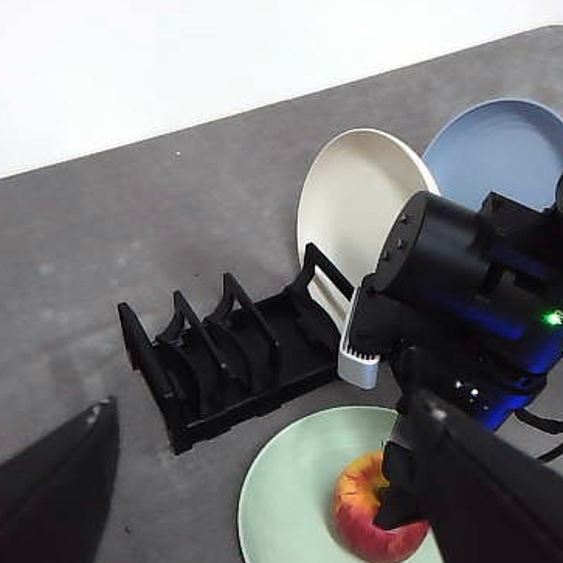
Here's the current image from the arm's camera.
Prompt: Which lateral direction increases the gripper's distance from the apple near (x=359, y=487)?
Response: left

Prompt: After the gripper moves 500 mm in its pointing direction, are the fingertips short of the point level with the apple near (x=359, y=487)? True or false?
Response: false

